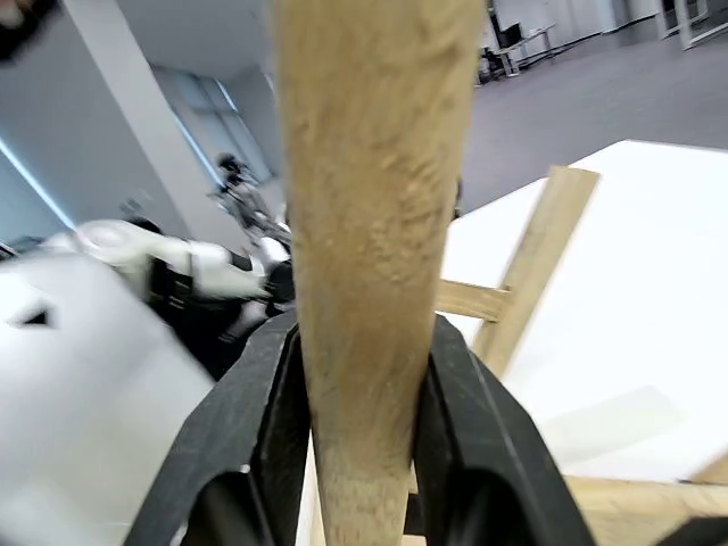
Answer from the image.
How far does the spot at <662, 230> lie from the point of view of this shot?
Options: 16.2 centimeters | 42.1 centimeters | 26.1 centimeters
42.1 centimeters
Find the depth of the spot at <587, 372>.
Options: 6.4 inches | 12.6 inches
12.6 inches
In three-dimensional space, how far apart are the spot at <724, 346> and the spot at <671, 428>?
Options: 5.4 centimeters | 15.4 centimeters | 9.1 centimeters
9.1 centimeters
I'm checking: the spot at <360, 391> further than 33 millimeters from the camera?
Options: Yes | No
Yes
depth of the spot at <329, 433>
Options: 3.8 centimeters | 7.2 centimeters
7.2 centimeters
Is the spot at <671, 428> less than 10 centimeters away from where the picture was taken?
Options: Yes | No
No
